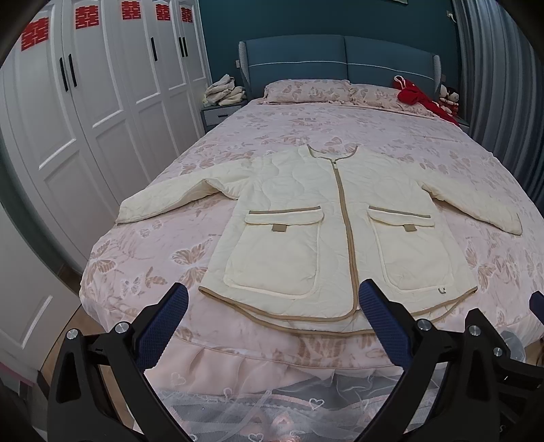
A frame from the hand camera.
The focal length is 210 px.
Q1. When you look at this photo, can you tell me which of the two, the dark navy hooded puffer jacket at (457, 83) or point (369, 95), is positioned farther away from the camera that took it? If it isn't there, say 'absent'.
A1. absent

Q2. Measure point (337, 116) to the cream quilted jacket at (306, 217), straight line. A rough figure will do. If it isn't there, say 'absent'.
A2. 89 centimeters.

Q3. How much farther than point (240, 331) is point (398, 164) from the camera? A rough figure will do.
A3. 26 centimeters.

